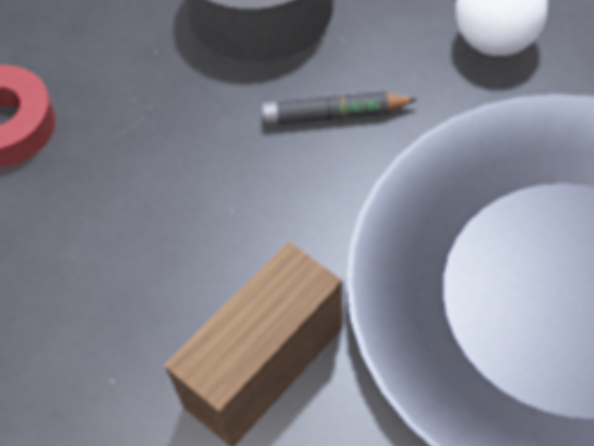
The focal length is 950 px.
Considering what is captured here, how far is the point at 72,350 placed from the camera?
0.528m

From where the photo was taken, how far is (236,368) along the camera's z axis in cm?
45.6

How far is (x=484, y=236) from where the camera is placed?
54.8 centimetres

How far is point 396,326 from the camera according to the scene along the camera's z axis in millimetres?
509

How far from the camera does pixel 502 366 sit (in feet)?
1.654

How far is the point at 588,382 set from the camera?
1.629 feet

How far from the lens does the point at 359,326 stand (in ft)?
1.648

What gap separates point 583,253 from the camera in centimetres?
53.9
